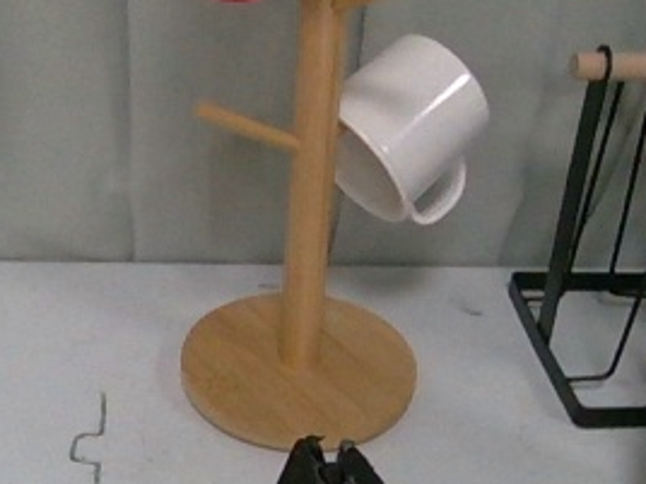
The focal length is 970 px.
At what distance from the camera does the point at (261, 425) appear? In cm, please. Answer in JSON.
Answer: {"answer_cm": 47.0}
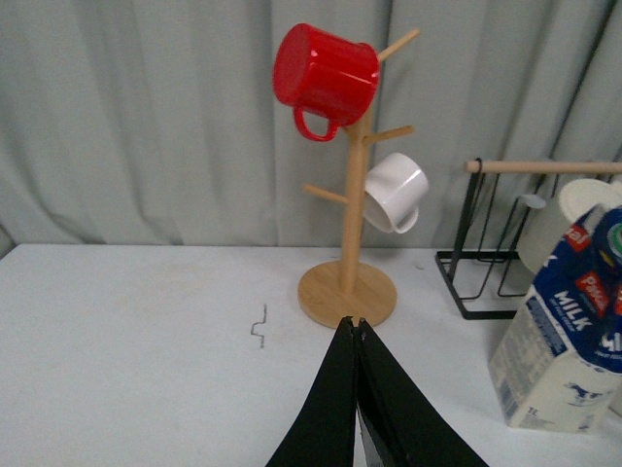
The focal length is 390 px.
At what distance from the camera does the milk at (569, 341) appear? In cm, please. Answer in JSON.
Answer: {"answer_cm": 29.4}
